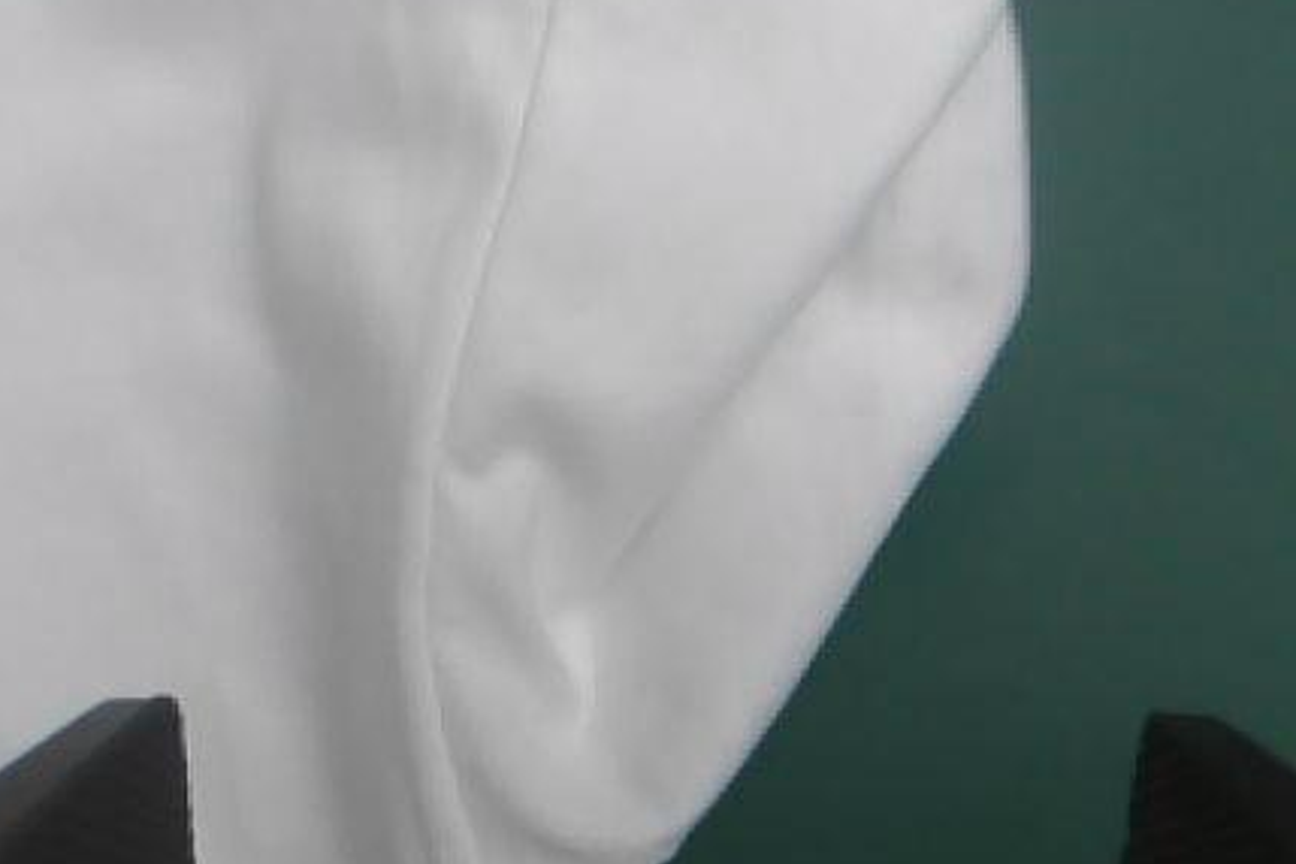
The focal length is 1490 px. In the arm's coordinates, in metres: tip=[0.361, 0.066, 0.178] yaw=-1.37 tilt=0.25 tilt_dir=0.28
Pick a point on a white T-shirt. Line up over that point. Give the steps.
White T-shirt: pixel (361, 261)
Going straight down, the gripper lands at: (663, 593)
Error right in the picture ~ -0.040 m
Error up in the picture ~ 0.044 m
Picture right, in the arm's axes = (cos(yaw), sin(yaw)) = (cos(-1.37), sin(-1.37)) = (0.199, -0.980)
Picture up, in the arm's axes = (-sin(yaw), cos(yaw)) = (0.980, 0.199)
Move = error right * picture right + error up * picture up = -0.040 * (0.199, -0.980) + 0.044 * (0.980, 0.199) = (0.035, 0.048) m
New position = tip + move = (0.361, 0.066) + (0.035, 0.048) = (0.396, 0.114) m
Length of the move = sqrt(0.035**2 + 0.048**2) = 0.059 m
Already lined up (within 0.02 m)? 0.059 >= 0.02, so no
